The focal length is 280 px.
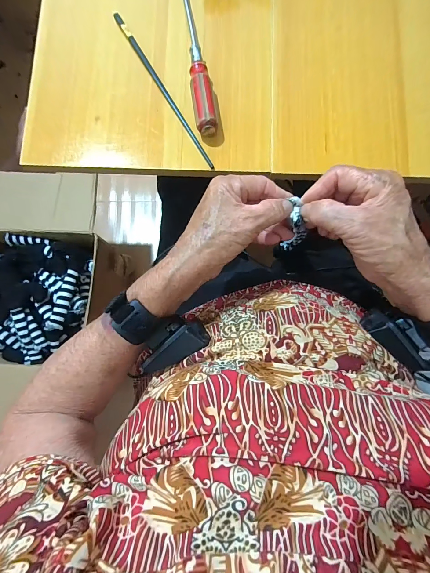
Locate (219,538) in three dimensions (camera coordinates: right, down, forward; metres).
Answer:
(0.002, 0.126, 0.139)

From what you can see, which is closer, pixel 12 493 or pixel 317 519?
pixel 317 519

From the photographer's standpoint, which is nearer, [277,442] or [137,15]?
[277,442]

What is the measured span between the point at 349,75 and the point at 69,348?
442 millimetres

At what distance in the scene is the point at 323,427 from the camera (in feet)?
0.585

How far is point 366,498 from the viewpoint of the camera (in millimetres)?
157

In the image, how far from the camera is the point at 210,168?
1.066 ft

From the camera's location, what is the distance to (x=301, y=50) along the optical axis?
0.344m

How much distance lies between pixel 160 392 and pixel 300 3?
48.8 centimetres

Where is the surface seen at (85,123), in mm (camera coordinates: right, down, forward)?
(-155, -197, 334)

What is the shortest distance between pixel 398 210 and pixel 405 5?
1.105 ft

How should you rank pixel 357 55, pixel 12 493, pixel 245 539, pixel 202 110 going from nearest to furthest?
pixel 245 539, pixel 12 493, pixel 202 110, pixel 357 55

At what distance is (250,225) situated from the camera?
22.9 centimetres

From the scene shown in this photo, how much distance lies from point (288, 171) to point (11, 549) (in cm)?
38.3

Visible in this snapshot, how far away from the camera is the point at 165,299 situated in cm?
24.2

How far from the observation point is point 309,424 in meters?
0.180

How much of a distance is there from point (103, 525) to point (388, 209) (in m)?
0.276

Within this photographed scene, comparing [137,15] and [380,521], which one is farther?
[137,15]

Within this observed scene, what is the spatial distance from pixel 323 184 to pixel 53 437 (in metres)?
0.316

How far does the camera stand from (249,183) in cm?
25.4

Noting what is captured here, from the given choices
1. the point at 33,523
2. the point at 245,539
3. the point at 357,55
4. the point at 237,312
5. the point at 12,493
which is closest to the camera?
the point at 245,539

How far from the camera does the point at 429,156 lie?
32.6 centimetres

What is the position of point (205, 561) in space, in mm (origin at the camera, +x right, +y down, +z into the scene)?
(-5, 130, 131)
